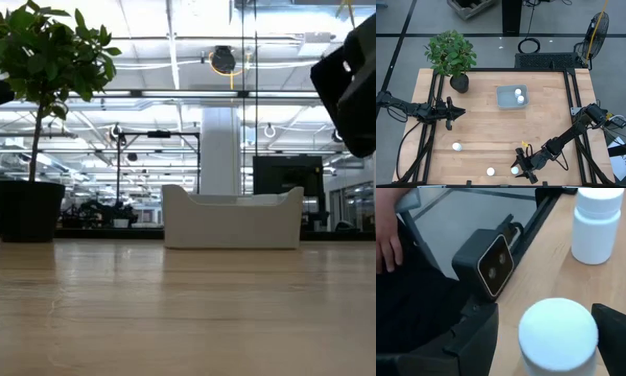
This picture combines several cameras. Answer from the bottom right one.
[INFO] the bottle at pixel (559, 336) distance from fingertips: 2.3 centimetres
